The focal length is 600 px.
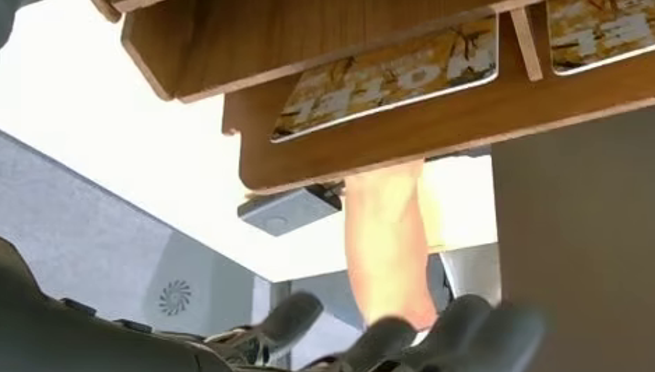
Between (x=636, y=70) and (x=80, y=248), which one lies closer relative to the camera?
(x=636, y=70)

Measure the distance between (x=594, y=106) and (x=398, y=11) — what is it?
57 millimetres

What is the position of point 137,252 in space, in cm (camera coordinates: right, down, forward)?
(-79.9, 28.7, 263.4)

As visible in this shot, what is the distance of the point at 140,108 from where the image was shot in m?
0.40

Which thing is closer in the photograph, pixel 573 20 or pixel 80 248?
pixel 573 20

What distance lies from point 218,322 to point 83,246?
4.394 ft

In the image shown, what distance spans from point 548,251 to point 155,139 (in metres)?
0.28

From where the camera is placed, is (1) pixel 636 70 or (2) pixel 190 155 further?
(2) pixel 190 155

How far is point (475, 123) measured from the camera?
0.546ft

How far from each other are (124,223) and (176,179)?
6.754 feet

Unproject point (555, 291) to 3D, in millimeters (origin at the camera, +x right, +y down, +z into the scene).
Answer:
(106, 49, 269)

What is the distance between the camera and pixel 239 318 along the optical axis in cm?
154.8

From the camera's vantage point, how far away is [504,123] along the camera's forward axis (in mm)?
162

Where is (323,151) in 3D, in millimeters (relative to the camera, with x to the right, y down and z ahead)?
(-1, -10, 187)

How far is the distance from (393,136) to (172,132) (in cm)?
27.7

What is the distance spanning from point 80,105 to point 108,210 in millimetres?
2061

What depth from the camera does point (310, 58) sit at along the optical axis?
16.7cm

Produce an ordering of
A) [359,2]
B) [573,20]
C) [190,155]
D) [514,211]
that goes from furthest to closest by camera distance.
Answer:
[190,155] → [514,211] → [359,2] → [573,20]

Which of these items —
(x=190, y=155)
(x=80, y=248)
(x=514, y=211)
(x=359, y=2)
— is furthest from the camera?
(x=80, y=248)

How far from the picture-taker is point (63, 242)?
2.57m

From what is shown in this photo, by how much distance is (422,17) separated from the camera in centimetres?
15.5

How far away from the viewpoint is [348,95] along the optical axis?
149mm

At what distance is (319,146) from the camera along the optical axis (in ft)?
0.62
